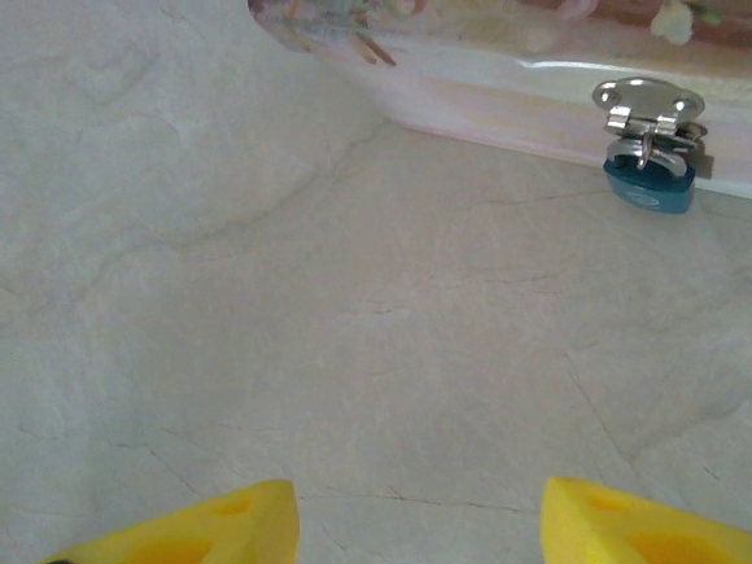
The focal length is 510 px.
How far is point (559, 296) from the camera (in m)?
0.191
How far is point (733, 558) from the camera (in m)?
0.063
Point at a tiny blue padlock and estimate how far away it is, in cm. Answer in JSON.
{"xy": [652, 188], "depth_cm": 14.4}
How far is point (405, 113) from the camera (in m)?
0.202
